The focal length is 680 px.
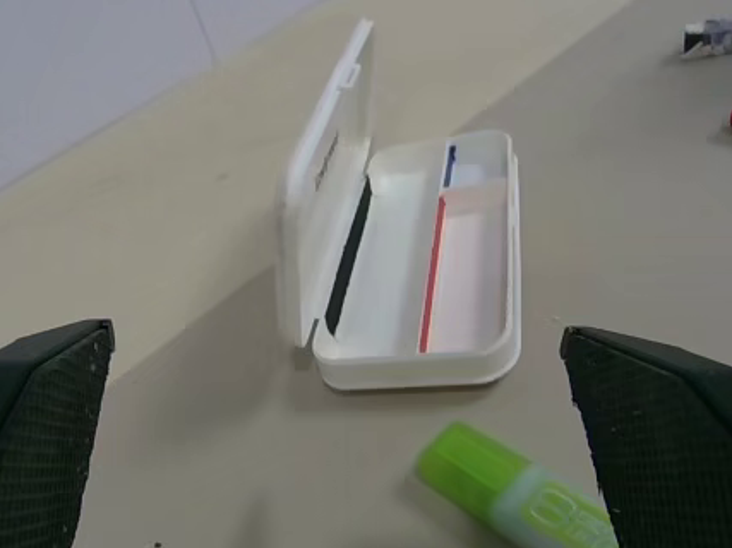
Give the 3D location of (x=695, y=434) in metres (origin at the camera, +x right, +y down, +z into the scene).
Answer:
(0.035, 0.017, 0.075)

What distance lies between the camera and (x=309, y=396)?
0.30 meters

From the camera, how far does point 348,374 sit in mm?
270

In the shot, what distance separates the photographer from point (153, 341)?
369 mm

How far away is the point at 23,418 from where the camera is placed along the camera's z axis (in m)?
0.07

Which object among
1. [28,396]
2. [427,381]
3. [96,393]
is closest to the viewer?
[28,396]

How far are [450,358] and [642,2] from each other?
45.1cm

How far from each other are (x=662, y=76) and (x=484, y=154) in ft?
0.45

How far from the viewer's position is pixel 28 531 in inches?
2.62

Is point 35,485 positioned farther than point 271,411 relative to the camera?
No

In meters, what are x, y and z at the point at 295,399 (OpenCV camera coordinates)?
(-0.031, 0.056, 0.296)

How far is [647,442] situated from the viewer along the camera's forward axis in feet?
0.28

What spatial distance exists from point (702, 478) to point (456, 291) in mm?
256

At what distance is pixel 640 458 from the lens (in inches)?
3.39

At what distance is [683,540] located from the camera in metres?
0.08

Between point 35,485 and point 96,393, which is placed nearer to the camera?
point 35,485

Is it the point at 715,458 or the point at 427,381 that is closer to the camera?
the point at 715,458

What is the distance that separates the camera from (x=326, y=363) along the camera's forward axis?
0.27 m

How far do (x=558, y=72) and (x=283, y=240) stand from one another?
345mm

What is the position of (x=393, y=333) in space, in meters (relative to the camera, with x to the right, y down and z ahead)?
(0.012, 0.028, 0.317)

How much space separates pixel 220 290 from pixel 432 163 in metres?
0.15

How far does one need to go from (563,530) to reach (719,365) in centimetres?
14.1

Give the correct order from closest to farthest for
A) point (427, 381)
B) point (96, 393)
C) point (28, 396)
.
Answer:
point (28, 396) < point (96, 393) < point (427, 381)
